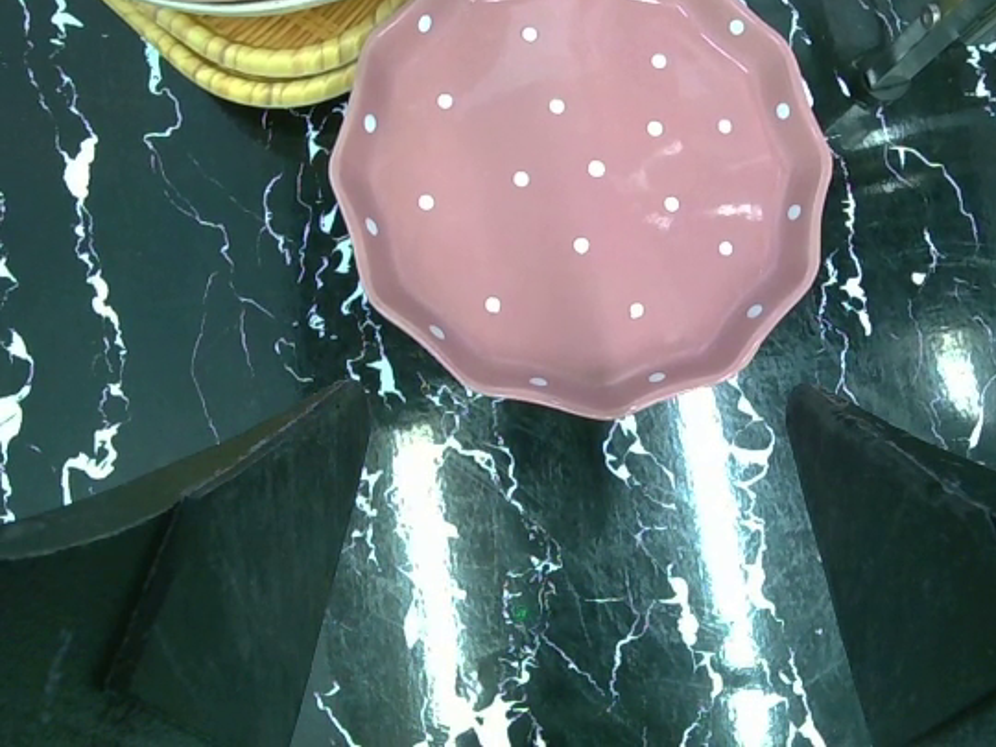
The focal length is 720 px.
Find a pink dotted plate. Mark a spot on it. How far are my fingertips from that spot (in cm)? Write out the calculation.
Where the fingertips would meet: pixel (583, 404), depth ≈ 14.9 cm
Pink dotted plate: pixel (583, 161), depth ≈ 29.6 cm
Forward = object depth - fingertip depth = 29.6 - 14.9 = 14.7 cm
Right of the fingertips ≈ -0.2 cm
Down from the fingertips ≈ -8.1 cm
Total distance = √(forward² + right² + down²) = √(14.7² + (-0.2)² + (-8.1)²) = 16.8 cm
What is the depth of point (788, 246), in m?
0.297
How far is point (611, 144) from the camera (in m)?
0.298
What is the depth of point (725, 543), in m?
0.309
